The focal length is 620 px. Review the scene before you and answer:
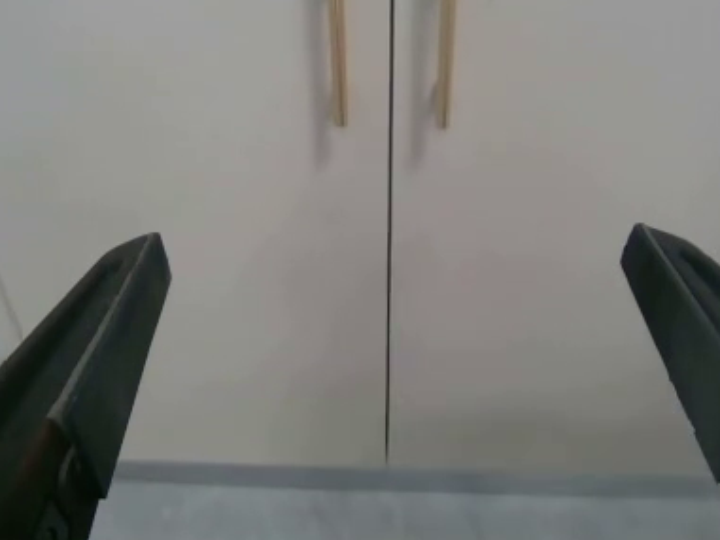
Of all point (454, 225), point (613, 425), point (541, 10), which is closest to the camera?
point (541, 10)

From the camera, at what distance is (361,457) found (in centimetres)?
76.2

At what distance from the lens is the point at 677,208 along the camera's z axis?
0.54 metres

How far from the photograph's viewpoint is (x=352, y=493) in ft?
2.87

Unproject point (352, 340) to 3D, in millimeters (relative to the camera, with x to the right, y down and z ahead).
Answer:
(-8, 75, 650)

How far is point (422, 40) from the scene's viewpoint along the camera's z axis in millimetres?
466

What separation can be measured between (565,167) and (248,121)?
0.27 m

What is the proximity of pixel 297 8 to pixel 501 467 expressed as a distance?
583mm

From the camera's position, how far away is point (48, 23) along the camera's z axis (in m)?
0.47

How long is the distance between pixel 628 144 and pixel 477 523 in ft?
1.85

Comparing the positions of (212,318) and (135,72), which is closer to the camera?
(135,72)

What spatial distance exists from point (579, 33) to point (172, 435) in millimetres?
627

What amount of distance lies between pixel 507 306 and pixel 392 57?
273mm

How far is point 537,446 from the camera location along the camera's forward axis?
0.74 m

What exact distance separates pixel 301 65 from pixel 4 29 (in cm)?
23.7

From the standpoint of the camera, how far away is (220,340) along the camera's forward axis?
2.160 feet

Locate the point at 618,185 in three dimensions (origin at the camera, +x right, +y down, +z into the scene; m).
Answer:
(0.225, -0.073, 0.531)

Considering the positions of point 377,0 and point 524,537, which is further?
point 524,537

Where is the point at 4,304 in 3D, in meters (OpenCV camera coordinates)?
(-0.381, 0.037, 0.646)

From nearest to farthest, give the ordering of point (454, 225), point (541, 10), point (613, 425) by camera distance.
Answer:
point (541, 10)
point (454, 225)
point (613, 425)

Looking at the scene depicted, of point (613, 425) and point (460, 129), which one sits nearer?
point (460, 129)

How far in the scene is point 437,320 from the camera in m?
0.63

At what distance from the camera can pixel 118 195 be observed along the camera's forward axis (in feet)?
1.84
